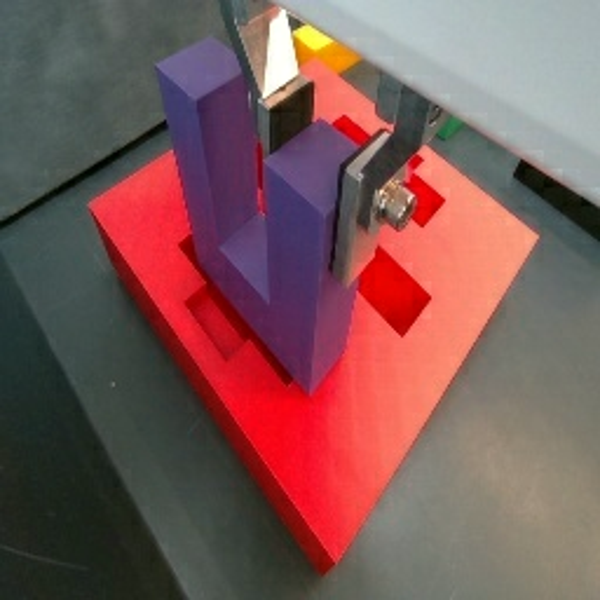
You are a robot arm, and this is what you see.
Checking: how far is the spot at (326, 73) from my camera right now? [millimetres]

339

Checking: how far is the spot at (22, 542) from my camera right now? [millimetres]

136

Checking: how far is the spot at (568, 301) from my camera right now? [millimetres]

312

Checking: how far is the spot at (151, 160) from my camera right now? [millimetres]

354

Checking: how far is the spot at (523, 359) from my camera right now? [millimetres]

282

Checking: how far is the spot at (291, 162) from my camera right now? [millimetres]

135

